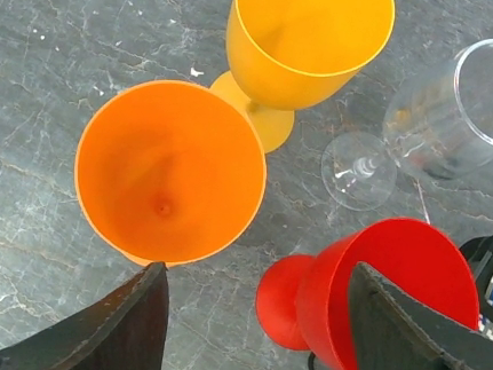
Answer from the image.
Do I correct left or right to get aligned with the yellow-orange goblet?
right
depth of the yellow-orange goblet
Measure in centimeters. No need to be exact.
31
